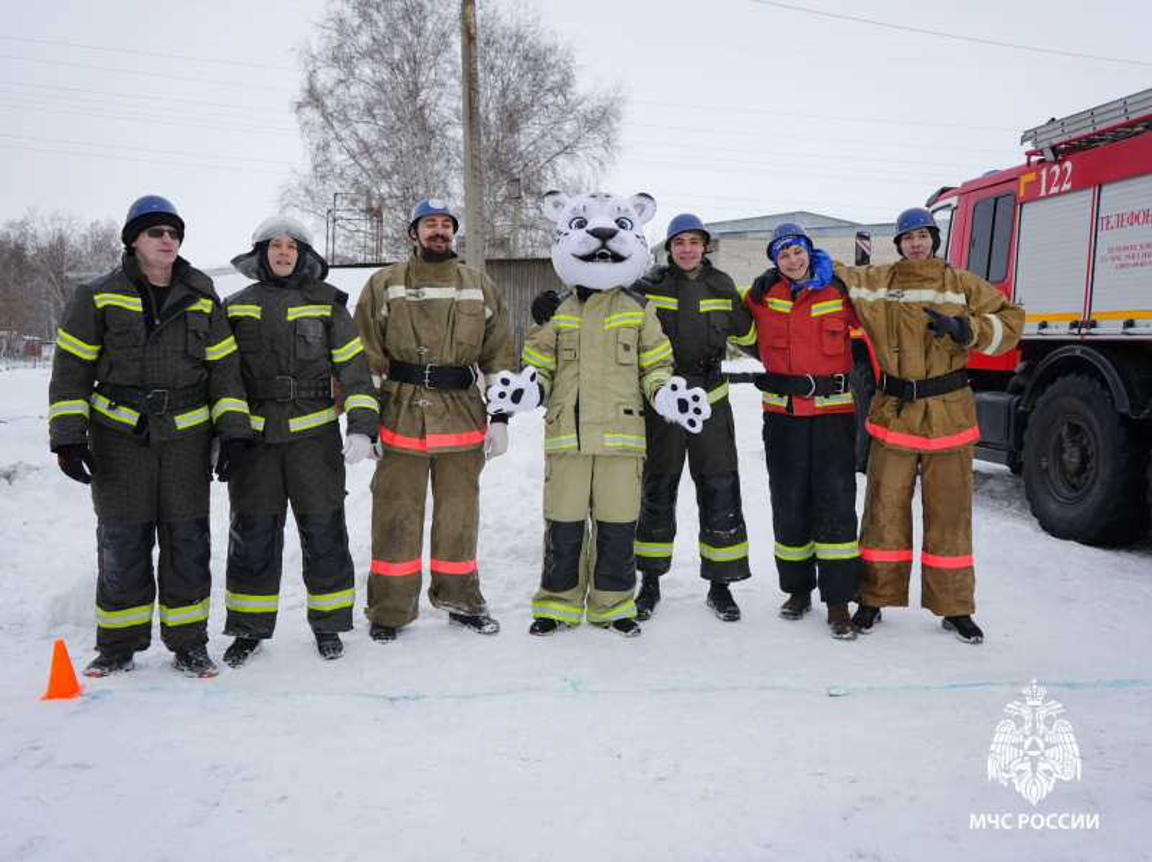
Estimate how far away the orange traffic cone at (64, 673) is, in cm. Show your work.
Edges: (60, 639), (46, 700)
Actual size ≈ 23.5 cm
Size in the image = √((60 − 46)² + (700 − 639)²) = 63 px
Focal length ≈ 790 px
Distance from the camera = focal length × actual size / size in the image = 790 × 23.5 / 63 = 294.7 cm
